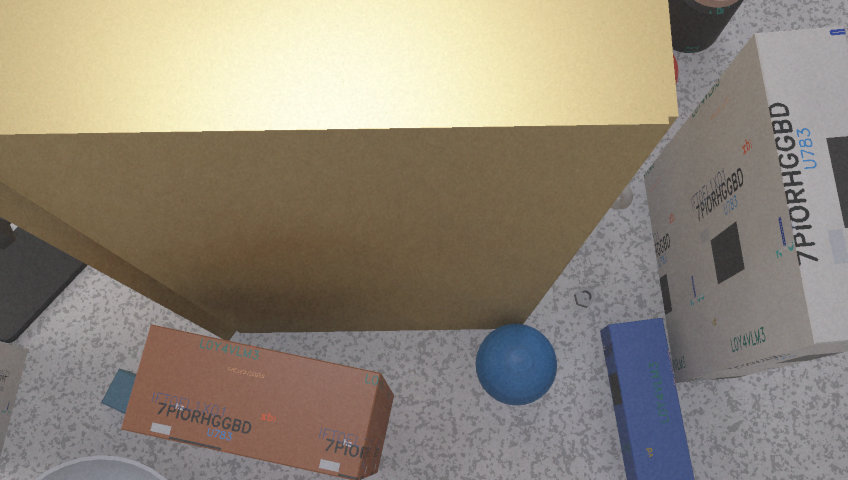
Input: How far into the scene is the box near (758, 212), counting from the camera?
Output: Around 53.8 cm.
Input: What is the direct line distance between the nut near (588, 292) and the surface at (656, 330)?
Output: Around 7.0 cm.
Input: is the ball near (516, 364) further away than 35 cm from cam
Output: Yep.
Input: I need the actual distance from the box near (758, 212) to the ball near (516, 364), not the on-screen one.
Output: Around 22.9 cm.
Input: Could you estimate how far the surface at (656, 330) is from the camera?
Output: Around 71.8 cm.
